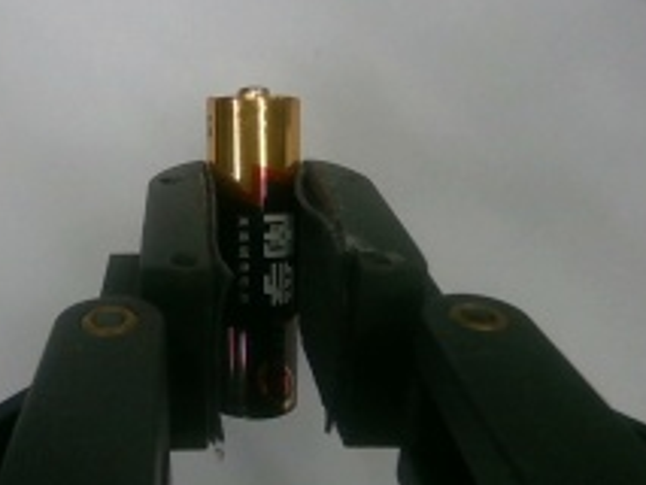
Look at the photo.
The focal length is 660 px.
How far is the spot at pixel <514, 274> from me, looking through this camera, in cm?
13.2 centimetres.
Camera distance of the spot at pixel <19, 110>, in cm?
12.7 centimetres.
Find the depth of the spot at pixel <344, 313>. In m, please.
0.079 metres.
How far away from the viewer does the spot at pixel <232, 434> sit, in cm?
13.2 centimetres.
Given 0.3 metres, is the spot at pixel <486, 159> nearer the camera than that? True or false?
True.
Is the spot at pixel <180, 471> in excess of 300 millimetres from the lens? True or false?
False.
